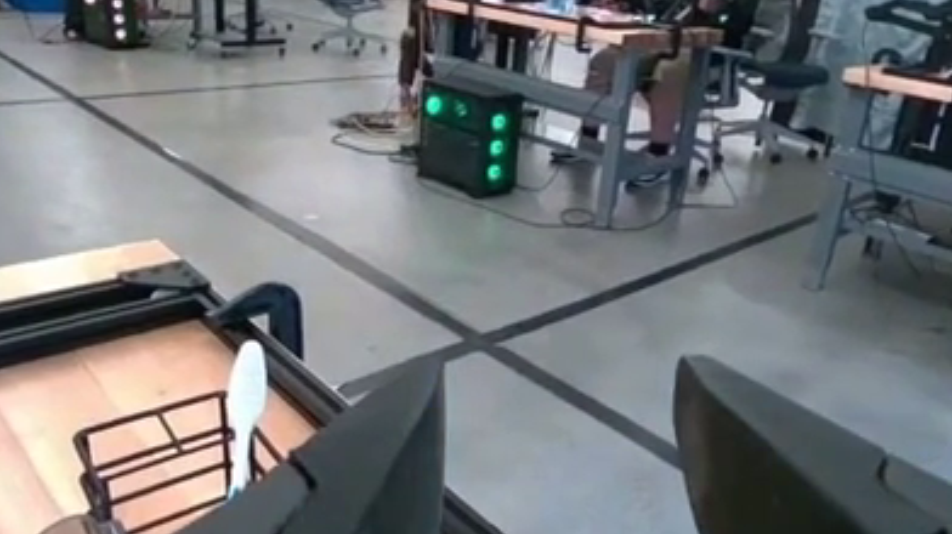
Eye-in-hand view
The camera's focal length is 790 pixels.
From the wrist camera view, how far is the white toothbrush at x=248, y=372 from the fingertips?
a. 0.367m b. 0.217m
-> b
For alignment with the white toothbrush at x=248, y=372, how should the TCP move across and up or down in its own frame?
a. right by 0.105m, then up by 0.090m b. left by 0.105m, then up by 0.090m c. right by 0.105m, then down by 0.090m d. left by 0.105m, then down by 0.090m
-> d
